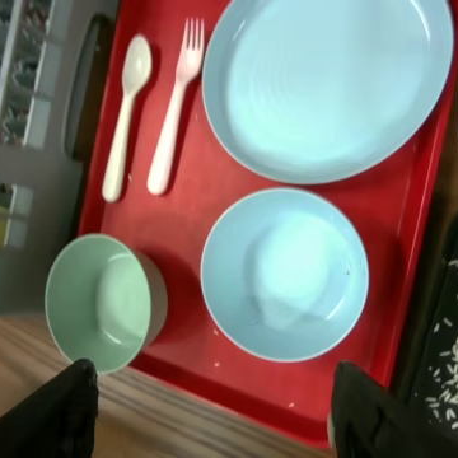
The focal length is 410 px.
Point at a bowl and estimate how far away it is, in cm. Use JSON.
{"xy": [284, 262], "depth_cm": 33.1}
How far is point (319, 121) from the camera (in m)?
0.33
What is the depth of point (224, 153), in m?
0.36
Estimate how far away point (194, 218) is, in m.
0.37
